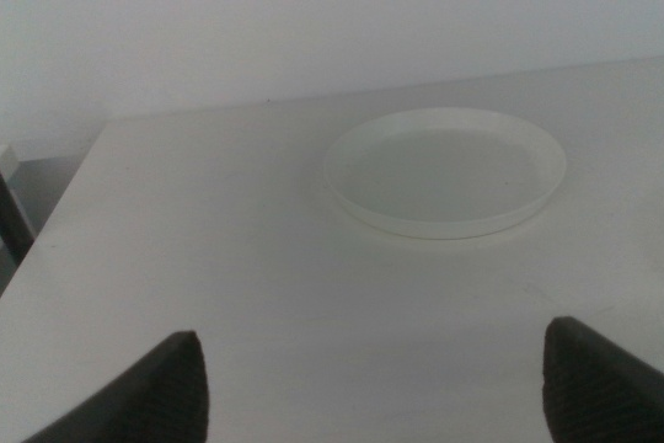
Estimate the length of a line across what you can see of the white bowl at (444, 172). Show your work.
Real span ≈ 18.3 cm
Edges: (325, 173), (563, 173)
Span in the image = 563 − 325 = 238 px
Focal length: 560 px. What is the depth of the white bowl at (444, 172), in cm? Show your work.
Depth = focal length × real span ÷ span in the image = 560 × 18.3 ÷ 238 = 43.1 cm
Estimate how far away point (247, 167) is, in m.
0.493
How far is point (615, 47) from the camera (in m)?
0.606
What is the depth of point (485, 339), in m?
0.305
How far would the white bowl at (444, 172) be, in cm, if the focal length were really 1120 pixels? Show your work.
Depth = focal length × real span ÷ span in the image = 1120 × 18.3 ÷ 238 = 86.1 cm
